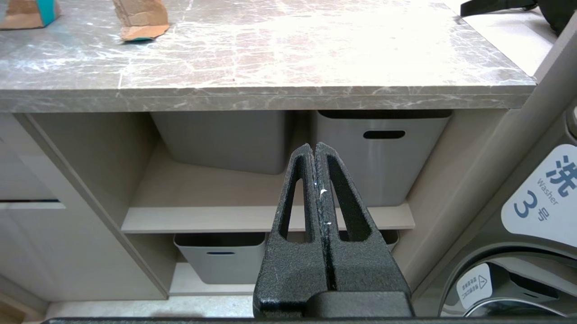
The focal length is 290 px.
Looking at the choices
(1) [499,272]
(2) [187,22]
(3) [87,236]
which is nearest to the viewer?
(1) [499,272]

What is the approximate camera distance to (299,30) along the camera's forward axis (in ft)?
1.604

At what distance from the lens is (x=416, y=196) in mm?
710

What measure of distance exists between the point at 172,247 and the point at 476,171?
3.116 ft

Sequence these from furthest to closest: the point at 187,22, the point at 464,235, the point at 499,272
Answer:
the point at 464,235, the point at 187,22, the point at 499,272

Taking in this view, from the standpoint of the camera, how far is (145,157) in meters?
0.835

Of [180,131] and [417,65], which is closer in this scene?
[417,65]

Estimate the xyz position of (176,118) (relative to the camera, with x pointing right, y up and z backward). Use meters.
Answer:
(-0.275, 0.106, -0.703)

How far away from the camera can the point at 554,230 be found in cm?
36.0

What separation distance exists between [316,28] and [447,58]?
0.214 meters

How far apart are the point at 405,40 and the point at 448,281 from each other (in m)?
0.458

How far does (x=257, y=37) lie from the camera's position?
0.470 m

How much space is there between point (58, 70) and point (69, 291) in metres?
0.846

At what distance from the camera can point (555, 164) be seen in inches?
14.25

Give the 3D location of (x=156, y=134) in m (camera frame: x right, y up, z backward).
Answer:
(-0.417, 0.087, -0.908)

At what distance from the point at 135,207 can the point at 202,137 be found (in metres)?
0.249

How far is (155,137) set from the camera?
2.975 ft

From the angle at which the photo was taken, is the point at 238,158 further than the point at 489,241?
Yes

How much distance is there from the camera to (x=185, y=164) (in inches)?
33.40

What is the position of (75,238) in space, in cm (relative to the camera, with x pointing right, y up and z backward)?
(-50.9, -18.0, -68.5)

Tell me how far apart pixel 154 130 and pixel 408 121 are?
0.736 m

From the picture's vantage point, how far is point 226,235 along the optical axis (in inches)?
36.21

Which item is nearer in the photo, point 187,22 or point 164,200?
point 187,22
